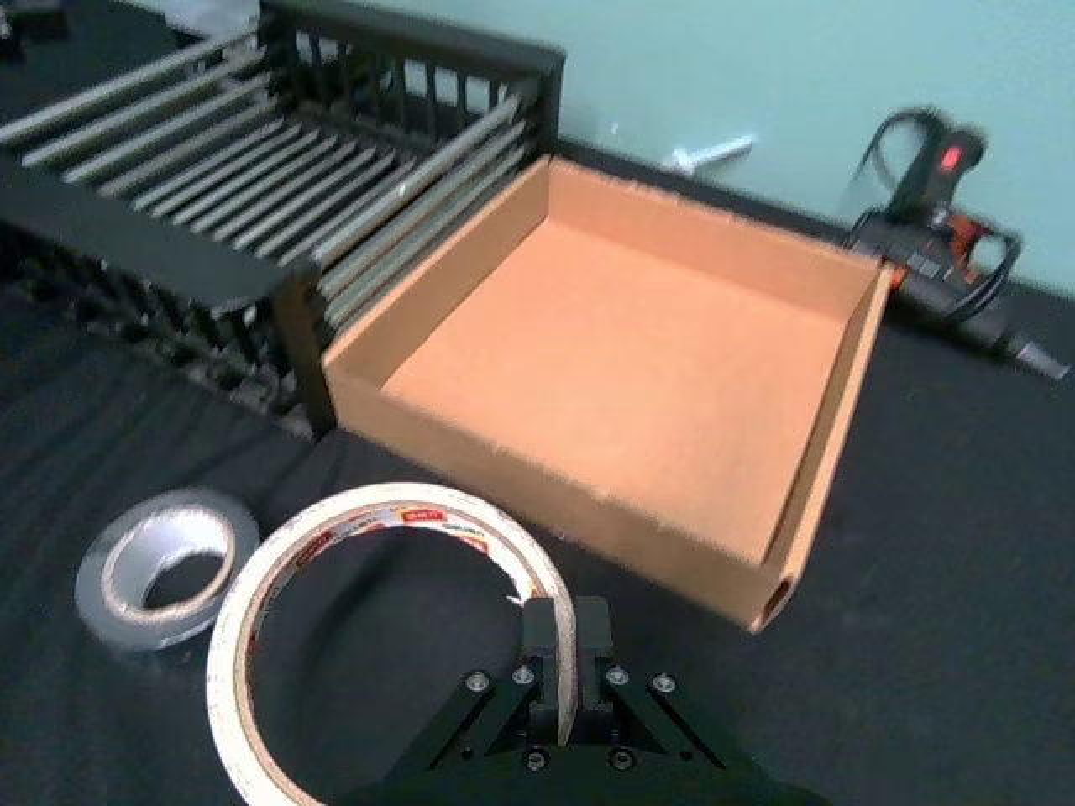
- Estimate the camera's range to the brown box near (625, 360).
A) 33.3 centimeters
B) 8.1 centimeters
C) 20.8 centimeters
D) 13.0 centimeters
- A) 33.3 centimeters
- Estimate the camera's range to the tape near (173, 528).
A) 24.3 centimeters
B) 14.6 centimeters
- A) 24.3 centimeters
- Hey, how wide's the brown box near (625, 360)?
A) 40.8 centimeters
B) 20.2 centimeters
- B) 20.2 centimeters
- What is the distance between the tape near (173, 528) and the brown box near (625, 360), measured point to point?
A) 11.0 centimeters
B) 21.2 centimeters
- B) 21.2 centimeters
